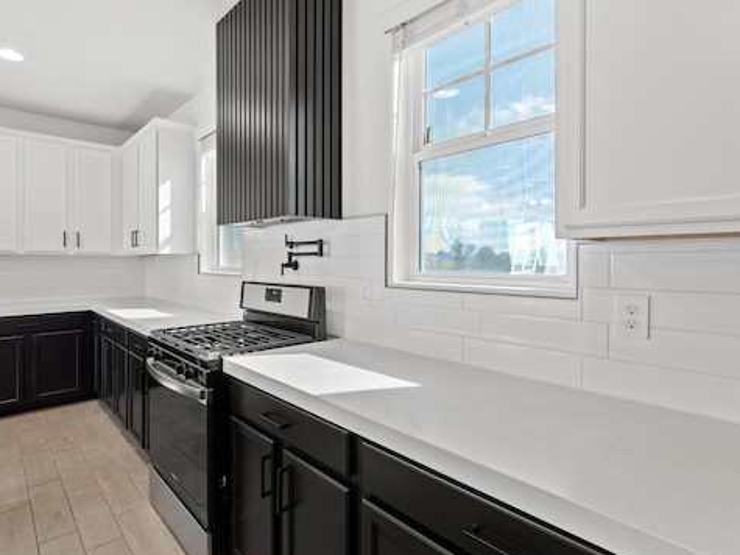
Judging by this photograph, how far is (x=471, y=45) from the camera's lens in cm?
173

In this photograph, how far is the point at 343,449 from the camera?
3.96 ft

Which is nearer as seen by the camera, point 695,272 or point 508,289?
point 695,272

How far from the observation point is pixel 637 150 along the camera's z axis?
3.33 ft

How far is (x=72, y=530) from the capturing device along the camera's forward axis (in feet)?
6.57

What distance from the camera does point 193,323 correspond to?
105 inches

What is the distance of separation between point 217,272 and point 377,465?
2.55 metres

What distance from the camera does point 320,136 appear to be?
6.74ft

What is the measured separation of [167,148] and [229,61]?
1.37m

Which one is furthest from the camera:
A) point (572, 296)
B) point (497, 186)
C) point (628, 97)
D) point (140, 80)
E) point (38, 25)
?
point (140, 80)

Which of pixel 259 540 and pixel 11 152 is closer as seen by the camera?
pixel 259 540

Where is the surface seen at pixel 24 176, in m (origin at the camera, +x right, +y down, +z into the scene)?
(-3.09, -0.90, 3.47)

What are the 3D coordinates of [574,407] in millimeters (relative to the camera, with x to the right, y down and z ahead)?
(547, 350, 1217)

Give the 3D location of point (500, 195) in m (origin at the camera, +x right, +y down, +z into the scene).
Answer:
(0.50, -0.32, 1.67)

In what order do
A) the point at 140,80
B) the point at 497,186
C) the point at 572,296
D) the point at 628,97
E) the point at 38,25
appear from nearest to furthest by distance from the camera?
the point at 628,97 < the point at 572,296 < the point at 497,186 < the point at 38,25 < the point at 140,80

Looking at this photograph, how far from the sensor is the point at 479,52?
1700 millimetres

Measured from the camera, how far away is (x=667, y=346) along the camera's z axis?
1.24 m

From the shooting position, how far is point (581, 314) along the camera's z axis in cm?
138

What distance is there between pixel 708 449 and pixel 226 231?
309 cm

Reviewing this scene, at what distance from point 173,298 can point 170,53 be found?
2.16 m

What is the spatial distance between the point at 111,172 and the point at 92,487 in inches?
117

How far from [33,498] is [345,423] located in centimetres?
224

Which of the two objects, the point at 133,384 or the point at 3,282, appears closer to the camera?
the point at 133,384
